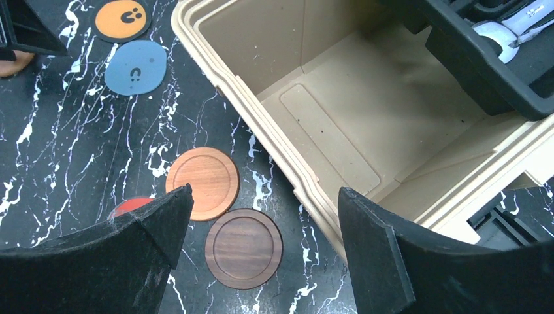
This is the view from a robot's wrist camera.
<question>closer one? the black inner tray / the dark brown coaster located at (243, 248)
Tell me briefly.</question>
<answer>The black inner tray is the nearer one.</answer>
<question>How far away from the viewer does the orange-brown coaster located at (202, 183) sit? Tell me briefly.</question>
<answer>I'd estimate 34.2 centimetres.</answer>
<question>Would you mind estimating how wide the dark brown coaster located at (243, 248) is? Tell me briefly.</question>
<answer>Somewhere near 8.9 centimetres.</answer>
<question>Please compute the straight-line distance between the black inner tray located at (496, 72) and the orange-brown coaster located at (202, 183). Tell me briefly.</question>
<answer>About 29.5 centimetres, straight-line.</answer>
